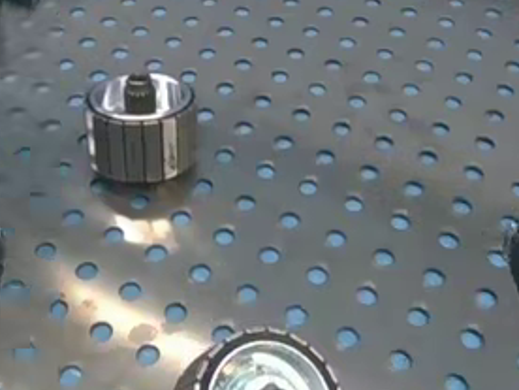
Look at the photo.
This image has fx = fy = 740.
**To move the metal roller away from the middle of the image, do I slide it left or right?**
left

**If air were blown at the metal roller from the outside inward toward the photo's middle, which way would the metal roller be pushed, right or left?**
right

